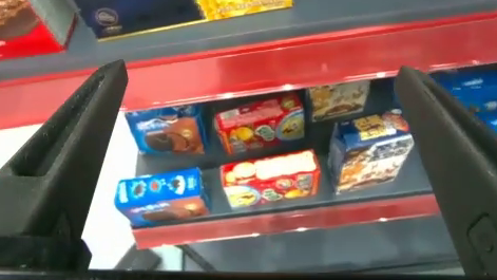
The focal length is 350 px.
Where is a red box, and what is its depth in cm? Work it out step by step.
Position in the image: (273, 179)
Opposite edges: (224, 187), (319, 171)
Apparent span = sqrt((319 - 224)**2 + (187 - 171)**2) = 96 px
Real span ~ 15.0 cm
Distance = focal length * real span / apparent span = 350 * 15.0 / 96 = 54.7 cm
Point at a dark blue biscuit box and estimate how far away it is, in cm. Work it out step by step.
Position in the image: (166, 128)
Opposite edges: (132, 135), (204, 128)
Apparent span = sqrt((204 - 132)**2 + (135 - 128)**2) = 72 px
Real span ~ 12.5 cm
Distance = focal length * real span / apparent span = 350 * 12.5 / 72 = 60.8 cm
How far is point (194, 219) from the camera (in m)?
0.574
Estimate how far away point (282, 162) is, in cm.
54.5
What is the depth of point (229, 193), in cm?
54.8
